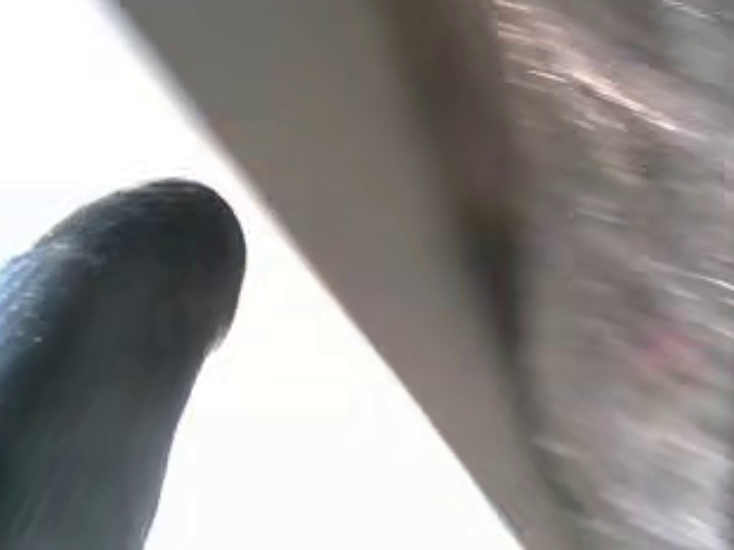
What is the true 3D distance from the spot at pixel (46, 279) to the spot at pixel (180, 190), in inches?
0.8
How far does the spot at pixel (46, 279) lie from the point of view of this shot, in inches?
2.9
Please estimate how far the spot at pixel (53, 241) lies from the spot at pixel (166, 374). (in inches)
0.5
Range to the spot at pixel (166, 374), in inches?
3.2
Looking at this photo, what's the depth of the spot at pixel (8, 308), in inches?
2.8
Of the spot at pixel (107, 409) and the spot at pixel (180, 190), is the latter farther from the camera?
Yep
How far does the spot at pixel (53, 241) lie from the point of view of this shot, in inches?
3.1
